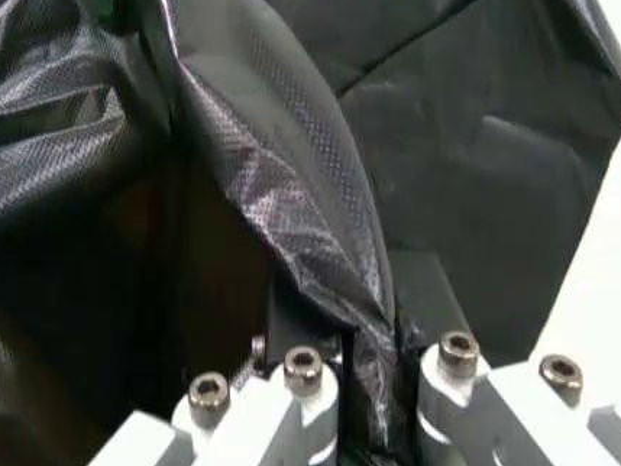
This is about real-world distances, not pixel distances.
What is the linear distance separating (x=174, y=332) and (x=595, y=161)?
261 mm

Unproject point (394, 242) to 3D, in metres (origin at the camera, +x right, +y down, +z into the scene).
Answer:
(0.053, 0.004, 0.304)

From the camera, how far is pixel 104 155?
0.397 feet

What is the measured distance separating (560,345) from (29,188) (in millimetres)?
321

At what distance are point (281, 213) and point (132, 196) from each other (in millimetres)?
52

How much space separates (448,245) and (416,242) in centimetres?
2.1

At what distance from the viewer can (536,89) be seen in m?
0.28

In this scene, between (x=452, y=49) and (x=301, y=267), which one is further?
(x=452, y=49)

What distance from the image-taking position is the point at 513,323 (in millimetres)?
321

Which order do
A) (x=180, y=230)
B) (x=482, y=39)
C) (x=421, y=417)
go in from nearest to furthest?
1. (x=421, y=417)
2. (x=180, y=230)
3. (x=482, y=39)

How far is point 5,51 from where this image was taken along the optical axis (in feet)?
0.39

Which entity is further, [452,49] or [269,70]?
[452,49]

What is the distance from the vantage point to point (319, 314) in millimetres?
105

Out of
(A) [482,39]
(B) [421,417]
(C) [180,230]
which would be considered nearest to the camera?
(B) [421,417]

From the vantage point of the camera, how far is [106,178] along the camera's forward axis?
0.12 meters

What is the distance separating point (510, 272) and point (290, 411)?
0.27 m

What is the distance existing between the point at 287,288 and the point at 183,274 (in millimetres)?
45

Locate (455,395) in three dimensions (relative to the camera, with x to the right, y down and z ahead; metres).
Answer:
(0.027, 0.023, 0.089)

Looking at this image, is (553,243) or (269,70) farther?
(553,243)

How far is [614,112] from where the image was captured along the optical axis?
270 mm

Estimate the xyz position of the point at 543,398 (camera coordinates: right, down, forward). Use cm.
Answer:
(3.8, 2.0, 7.7)

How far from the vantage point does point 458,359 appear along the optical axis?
0.301 ft

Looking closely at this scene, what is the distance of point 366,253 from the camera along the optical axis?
0.356ft
